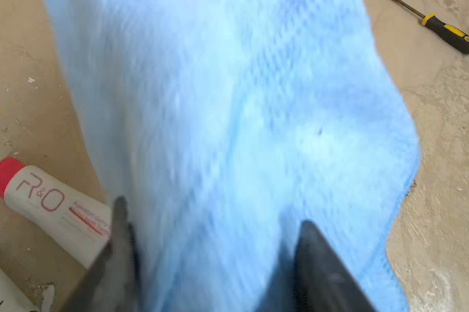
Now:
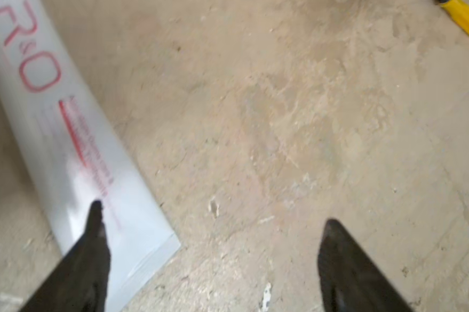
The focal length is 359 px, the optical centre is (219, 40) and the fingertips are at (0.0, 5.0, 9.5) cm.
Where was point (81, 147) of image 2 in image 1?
[88, 221]
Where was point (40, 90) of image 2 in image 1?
[56, 208]
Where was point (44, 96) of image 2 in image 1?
[59, 210]
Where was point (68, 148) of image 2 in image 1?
[83, 226]
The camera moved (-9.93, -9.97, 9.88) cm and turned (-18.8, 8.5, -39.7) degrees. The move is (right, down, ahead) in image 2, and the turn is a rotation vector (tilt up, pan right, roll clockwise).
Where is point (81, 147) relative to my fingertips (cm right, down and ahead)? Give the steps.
In image 1: (88, 221)
Lens distortion: small
Without the rotation = (88, 221) rotated by (18.8, -8.5, 39.7) degrees = (-13, -34)
Disparity in y = -34 - 147 = -181 px
Pixels from centre = -34 - 40 = -74 px
Depth = (focal length · move down - pixels from centre · move ahead) / disparity = (359 · (-9.97) - (-74) · 9.88) / (-181) = (-3579.23 - (-731.12)) / (-181) = -2848.11 / (-181) = 15.7 cm
Right of the camera ≈ -6.0 cm
Down from the camera ≈ 4.4 cm
Offset = (right, down, depth) - fingertips = (-6.0, 4.4, 15.7) - (0.0, 5.0, 9.5) = (-6.0, -0.6, 6.2) cm
Between the fingers? no
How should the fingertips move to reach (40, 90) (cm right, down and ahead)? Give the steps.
In image 1: (56, 208)
Lens distortion: small
Without the rotation = (56, 208) rotated by (18.8, -8.5, 39.7) degrees = (-37, -67)
Disparity in y = -67 - 90 = -157 px
Pixels from centre = -67 - 40 = -107 px
Depth = (focal length · move down - pixels from centre · move ahead) / disparity = (359 · (-9.97) - (-107) · 9.88) / (-157) = (-3579.23 - (-1057.16)) / (-157) = -2522.07 / (-157) = 16.1 cm
Right of the camera = (x - centre x) · depth / focal length = (40 - 219) · 16.1 / 359 = -8.0 cm
Down from the camera = (y - centre y) · depth / focal length = (90 - 40) · 16.1 / 359 = 2.2 cm
Offset = (right, down, depth) - fingertips = (-8.0, 2.2, 16.1) - (0.0, 5.0, 9.5) = (-8.0, -2.8, 6.6) cm
Between the fingers? no
